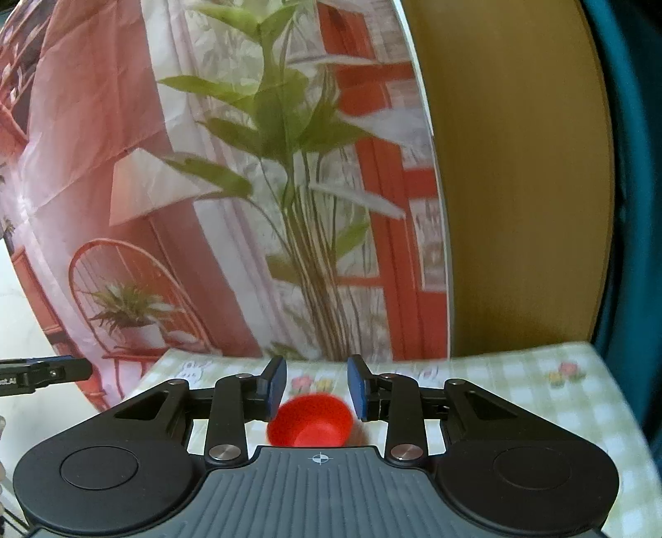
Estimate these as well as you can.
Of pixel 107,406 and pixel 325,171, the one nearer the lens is pixel 325,171.
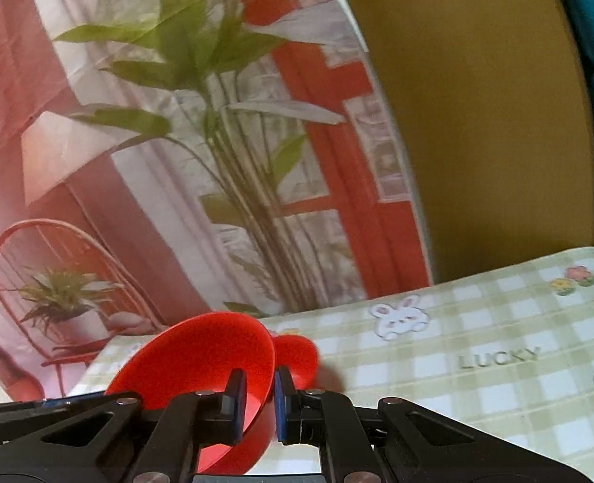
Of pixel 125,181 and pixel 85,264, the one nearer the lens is pixel 125,181.
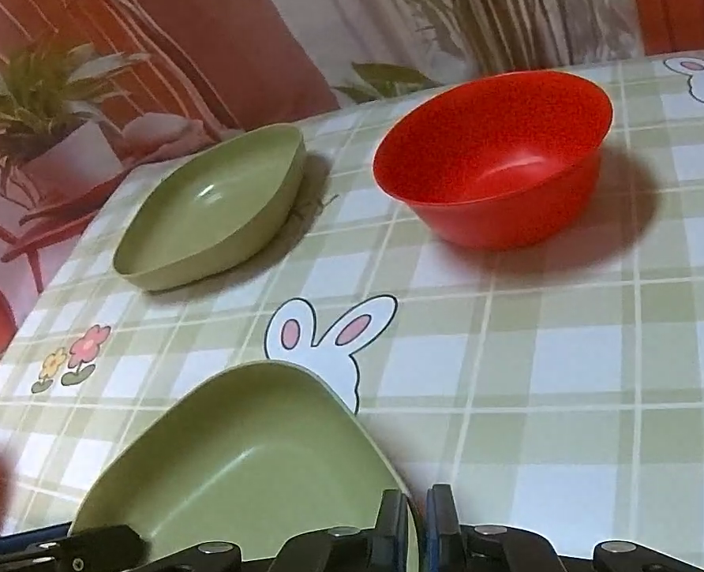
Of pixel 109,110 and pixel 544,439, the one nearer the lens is pixel 544,439.
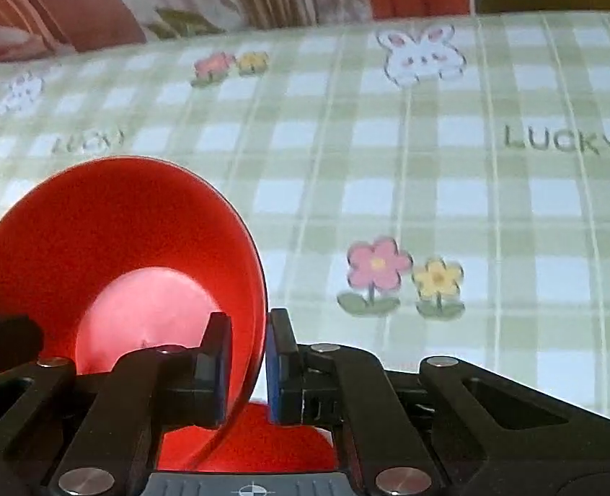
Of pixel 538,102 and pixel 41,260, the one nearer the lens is pixel 41,260.
